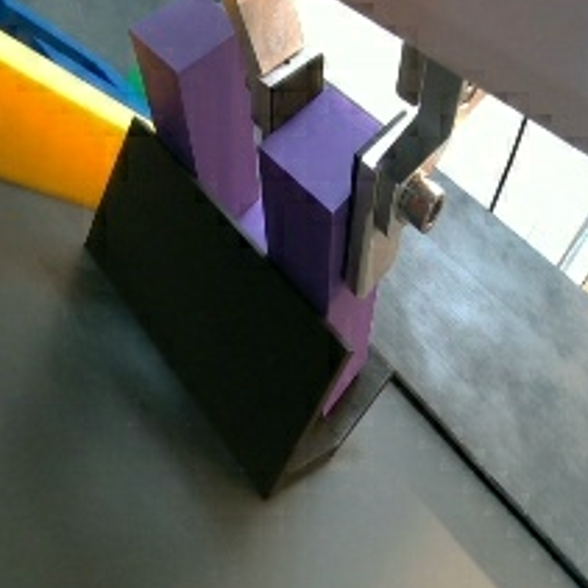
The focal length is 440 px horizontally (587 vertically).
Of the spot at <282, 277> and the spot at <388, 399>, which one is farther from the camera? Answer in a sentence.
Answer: Out of the spot at <388, 399> and the spot at <282, 277>, the one further from the camera is the spot at <388, 399>.
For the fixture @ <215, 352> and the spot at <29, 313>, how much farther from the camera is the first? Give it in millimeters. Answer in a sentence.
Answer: Along the optical axis, the fixture @ <215, 352> is offset behind the spot at <29, 313> by 21mm.
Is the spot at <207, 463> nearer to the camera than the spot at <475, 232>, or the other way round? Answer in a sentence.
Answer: Between the spot at <475, 232> and the spot at <207, 463>, the one more in the foreground is the spot at <207, 463>.
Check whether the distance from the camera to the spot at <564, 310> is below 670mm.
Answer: yep
